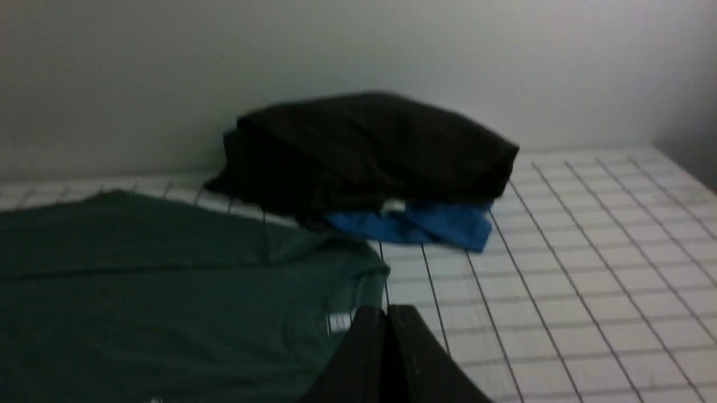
I'm trying to figure out how much farther back the surface at (351, 195) is than the surface at (168, 334). Any idea? Report lengths in centimetres. No need to be exact. Format: JSON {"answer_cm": 14}
Compare the depth of the surface at (46, 160) and the surface at (253, 26); which is closer to the camera? Format: JSON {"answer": "surface at (253, 26)"}
Which one is more in the foreground, the surface at (162, 332) or the surface at (238, 35)? Format: JSON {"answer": "surface at (162, 332)"}
The surface at (546, 254) to the surface at (238, 35), how far? Report lengths in centimetres. No need to be exact. Format: JSON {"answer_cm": 44}
